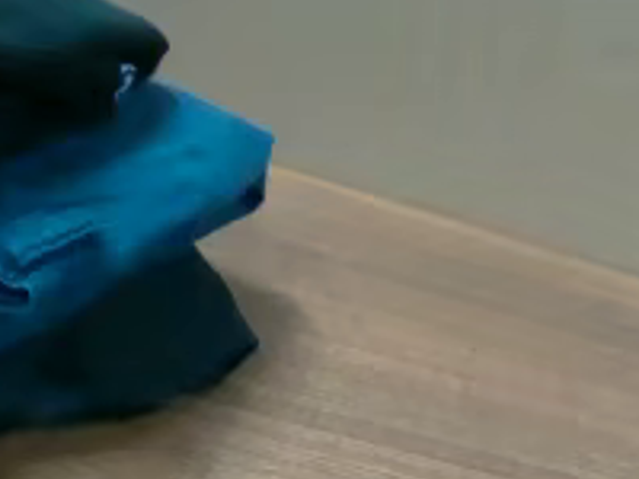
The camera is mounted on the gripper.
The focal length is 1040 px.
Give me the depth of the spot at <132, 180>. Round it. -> 0.36 meters.
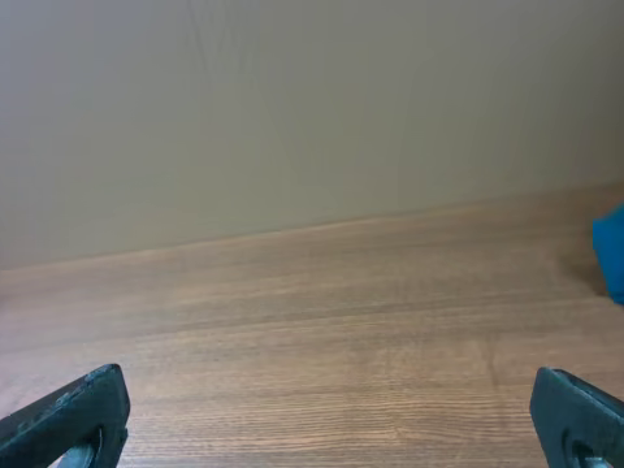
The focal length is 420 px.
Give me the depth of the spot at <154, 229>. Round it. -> 0.69 meters.
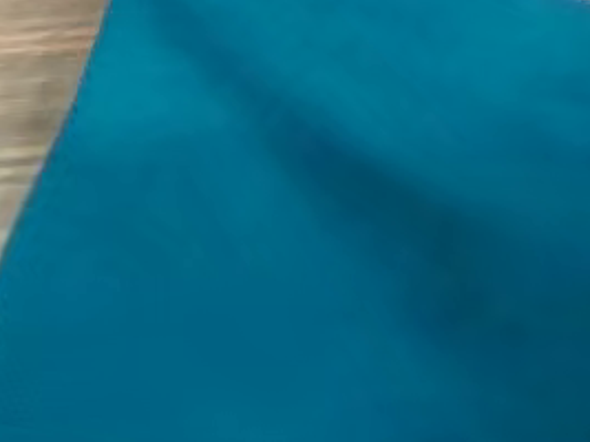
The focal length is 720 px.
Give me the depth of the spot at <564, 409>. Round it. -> 0.11 meters.
